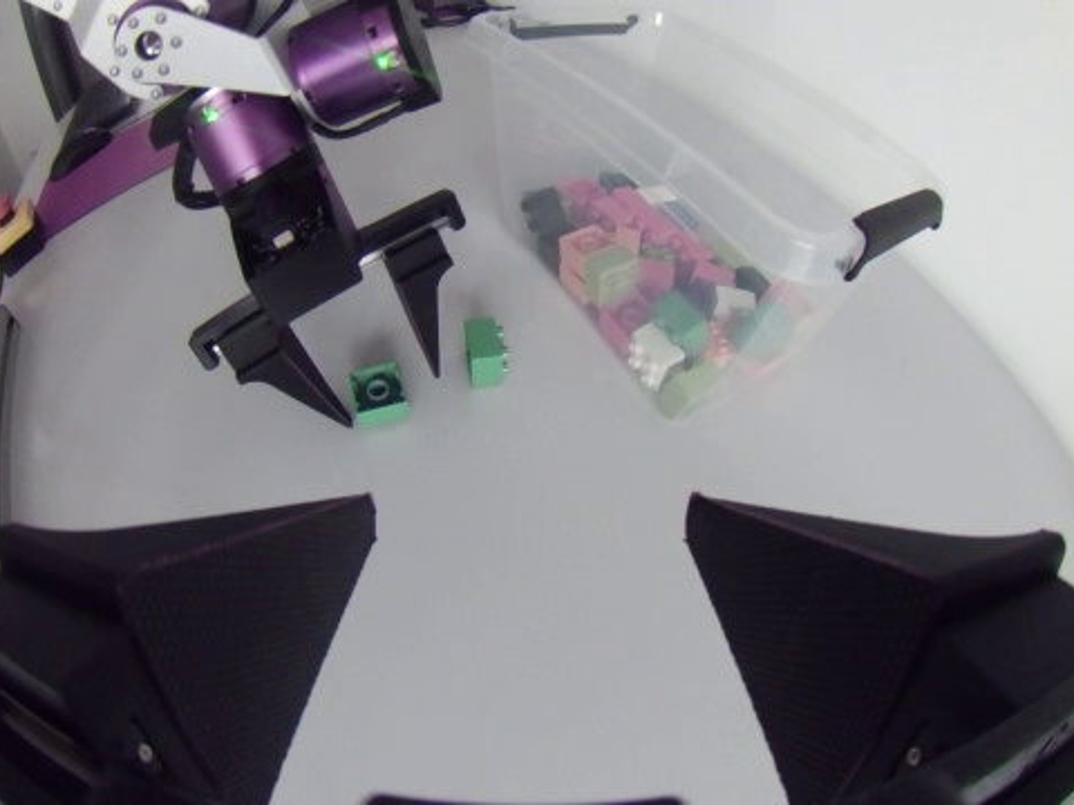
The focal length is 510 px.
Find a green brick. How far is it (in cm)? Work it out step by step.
Pixel: (479, 327)
Opposite edges: (483, 317), (491, 386)
Span in pixels = sqrt((491 - 483)**2 + (386 - 317)**2) = 69 px
Physical span ~ 4.3 cm
Distance from the camera = focal length * physical span / span in pixels = 510 * 4.3 / 69 = 31.8 cm
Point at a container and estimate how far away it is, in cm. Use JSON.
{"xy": [708, 197], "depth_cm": 17.9}
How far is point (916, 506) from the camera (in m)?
0.29
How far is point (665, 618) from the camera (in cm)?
24.9
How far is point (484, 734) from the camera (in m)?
0.21
